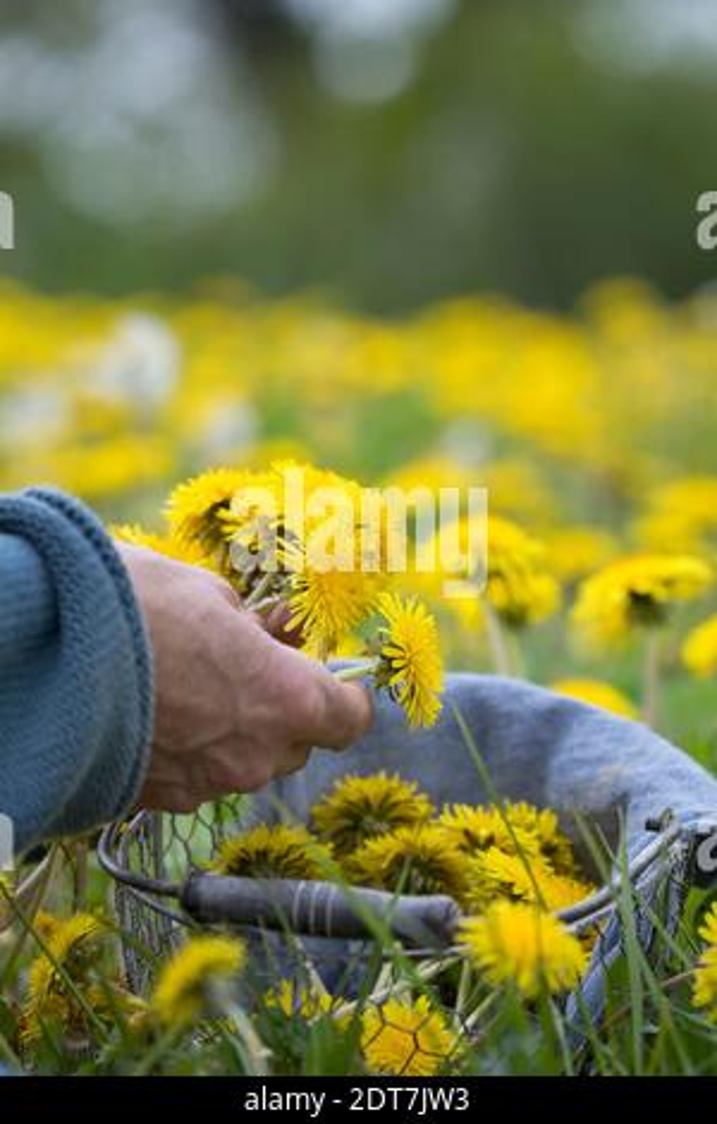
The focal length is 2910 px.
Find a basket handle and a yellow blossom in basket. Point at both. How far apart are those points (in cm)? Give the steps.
Basket handle: pixel (321, 909), depth ≈ 89.2 cm
Yellow blossom in basket: pixel (510, 831), depth ≈ 97.6 cm
Difference across the image ≈ 6.4 cm
Depth difference = 97.6 − 89.2 = 8.4 cm
Distance = √(difference across the image² + depth difference²) = √(6.4² + 8.4²) = 10.6 cm
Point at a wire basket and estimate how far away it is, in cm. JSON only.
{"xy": [299, 907], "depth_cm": 89.6}
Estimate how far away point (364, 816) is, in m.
1.06
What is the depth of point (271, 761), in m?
0.94
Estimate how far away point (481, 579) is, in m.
1.26
